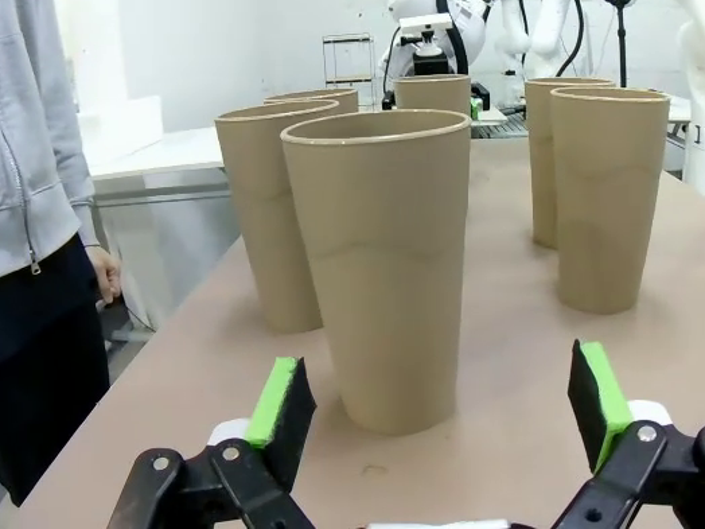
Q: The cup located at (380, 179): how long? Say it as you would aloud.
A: seventeen centimetres
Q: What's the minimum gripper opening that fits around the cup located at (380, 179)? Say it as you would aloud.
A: seven centimetres
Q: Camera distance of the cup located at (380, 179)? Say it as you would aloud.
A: nineteen centimetres
